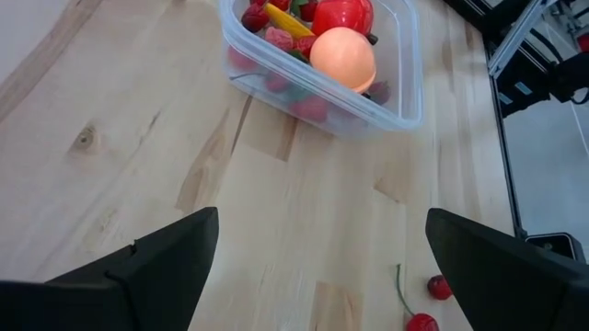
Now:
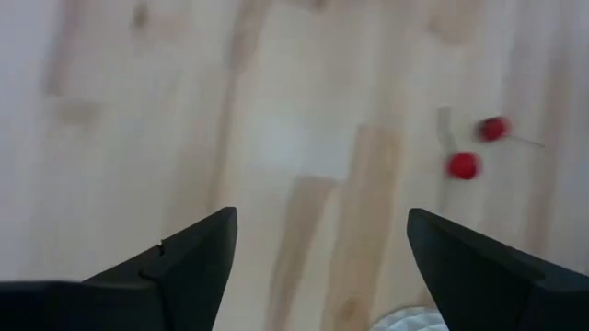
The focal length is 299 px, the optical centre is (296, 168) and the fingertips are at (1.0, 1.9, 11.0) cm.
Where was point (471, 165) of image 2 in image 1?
[427, 328]
